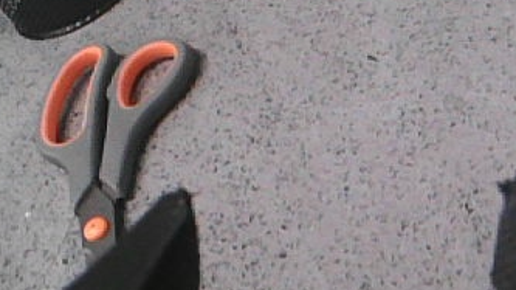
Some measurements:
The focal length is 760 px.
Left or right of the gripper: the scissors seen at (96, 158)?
Left.

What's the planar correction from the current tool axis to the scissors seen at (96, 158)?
Left 11.3 cm / down 10.2 cm.

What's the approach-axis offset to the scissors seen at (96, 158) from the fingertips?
Around 20.5 cm.

